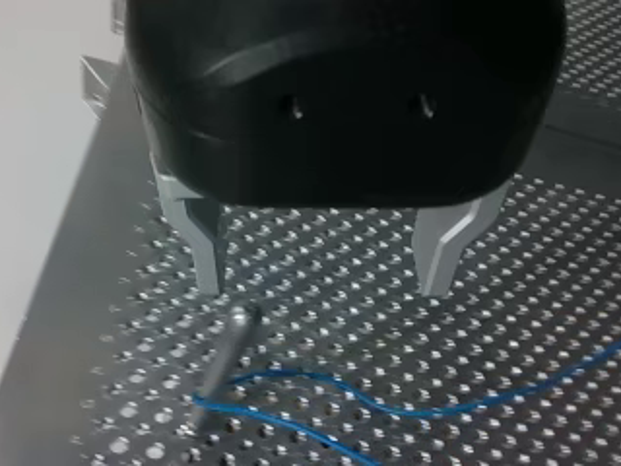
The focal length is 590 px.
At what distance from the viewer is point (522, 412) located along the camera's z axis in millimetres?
402

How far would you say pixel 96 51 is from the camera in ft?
1.64

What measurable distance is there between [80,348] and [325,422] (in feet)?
0.50

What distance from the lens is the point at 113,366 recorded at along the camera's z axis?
0.34 metres

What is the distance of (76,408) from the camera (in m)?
0.32

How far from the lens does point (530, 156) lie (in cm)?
53.6

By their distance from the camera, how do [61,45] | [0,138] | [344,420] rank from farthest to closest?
[61,45], [0,138], [344,420]

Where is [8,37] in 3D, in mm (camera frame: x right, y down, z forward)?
(-249, -161, 481)

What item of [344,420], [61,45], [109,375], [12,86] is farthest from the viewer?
[61,45]

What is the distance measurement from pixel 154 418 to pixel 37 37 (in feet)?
1.13

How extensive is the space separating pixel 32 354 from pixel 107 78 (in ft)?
0.79

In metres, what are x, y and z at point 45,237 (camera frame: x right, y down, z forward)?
(-0.174, 0.003, 0.380)

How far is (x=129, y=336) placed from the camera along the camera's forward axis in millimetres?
352

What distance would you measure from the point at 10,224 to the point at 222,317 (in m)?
0.15

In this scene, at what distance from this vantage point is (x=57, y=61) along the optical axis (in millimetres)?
483

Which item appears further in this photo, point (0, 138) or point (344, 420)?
point (0, 138)

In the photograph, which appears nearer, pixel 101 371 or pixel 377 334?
pixel 101 371

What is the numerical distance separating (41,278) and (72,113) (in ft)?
0.52

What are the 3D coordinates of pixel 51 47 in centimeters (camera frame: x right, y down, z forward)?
(-21.7, -15.5, 49.0)

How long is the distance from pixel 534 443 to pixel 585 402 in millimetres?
55

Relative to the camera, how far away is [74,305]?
1.157 feet

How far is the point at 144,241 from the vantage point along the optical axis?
0.39 meters

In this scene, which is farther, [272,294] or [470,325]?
[470,325]
